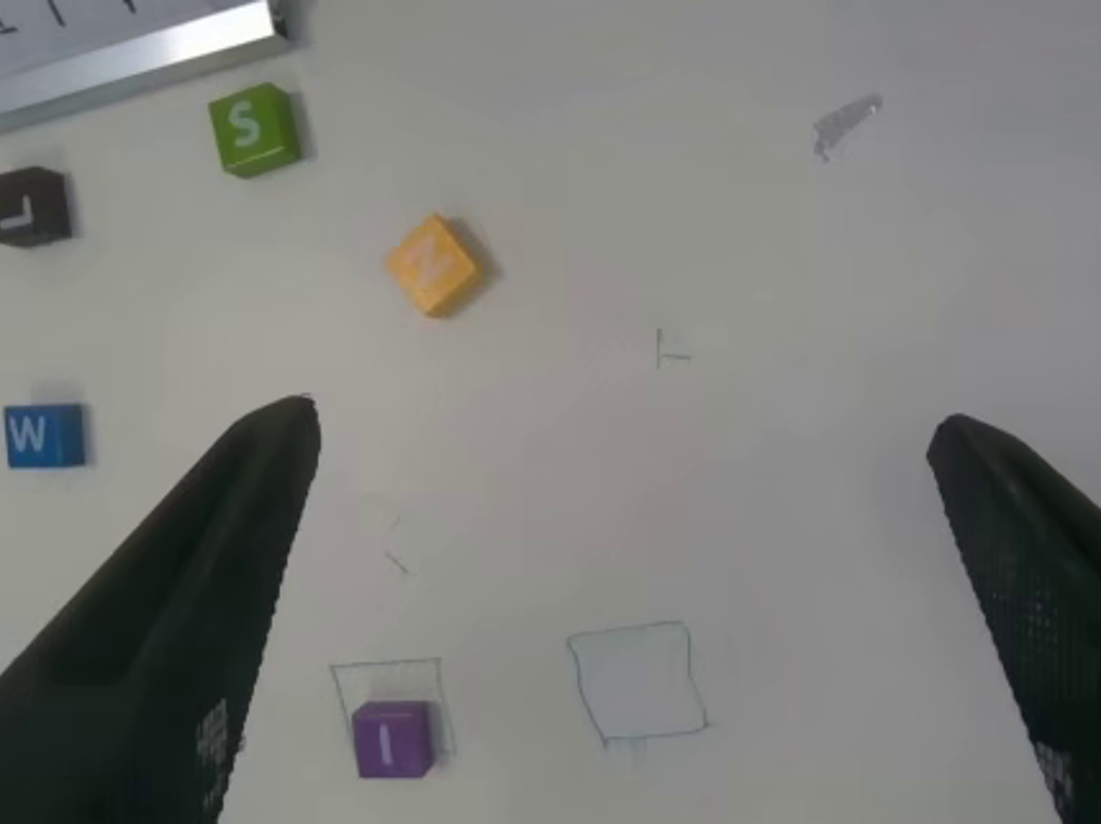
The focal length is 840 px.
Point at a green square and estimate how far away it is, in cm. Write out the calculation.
Pixel: (252, 127)
Opposite edges: (245, 91), (265, 170)
Span in pixels = sqrt((265 - 245)^2 + (170 - 91)^2) = 81 px
Actual span ≈ 3.2 cm
Distance = focal length * actual span / span in pixels = 840 * 3.2 / 81 = 33.2 cm
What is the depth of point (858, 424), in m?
0.319
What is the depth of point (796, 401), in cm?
32.3
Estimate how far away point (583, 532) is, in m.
0.346
